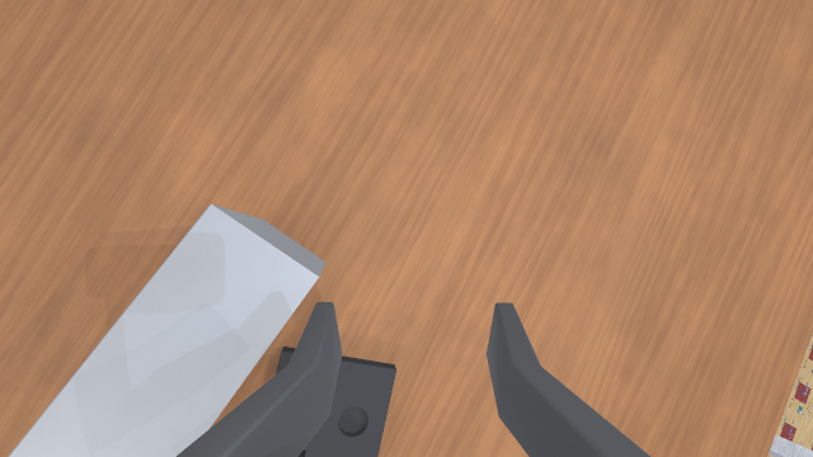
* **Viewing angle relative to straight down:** 11 degrees
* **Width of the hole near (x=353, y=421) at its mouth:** 0.02 metres
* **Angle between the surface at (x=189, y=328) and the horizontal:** 0 degrees
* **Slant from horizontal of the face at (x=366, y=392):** 0 degrees
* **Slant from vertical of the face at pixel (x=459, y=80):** 90 degrees
